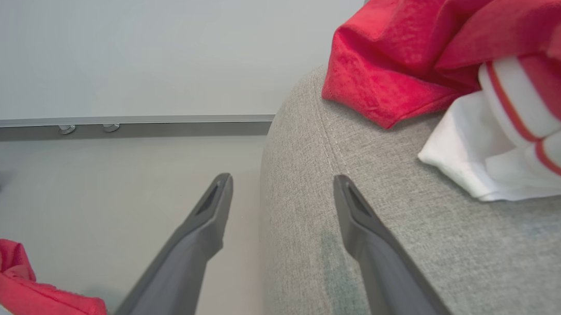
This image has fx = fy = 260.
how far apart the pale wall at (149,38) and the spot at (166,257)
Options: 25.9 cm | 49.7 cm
49.7 cm
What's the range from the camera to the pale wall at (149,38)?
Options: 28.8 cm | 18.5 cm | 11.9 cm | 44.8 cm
44.8 cm
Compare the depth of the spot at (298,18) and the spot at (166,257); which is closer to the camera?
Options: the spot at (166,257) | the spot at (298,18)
the spot at (166,257)
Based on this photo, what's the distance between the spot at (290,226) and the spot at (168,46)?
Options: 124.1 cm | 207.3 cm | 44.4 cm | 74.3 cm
44.4 cm
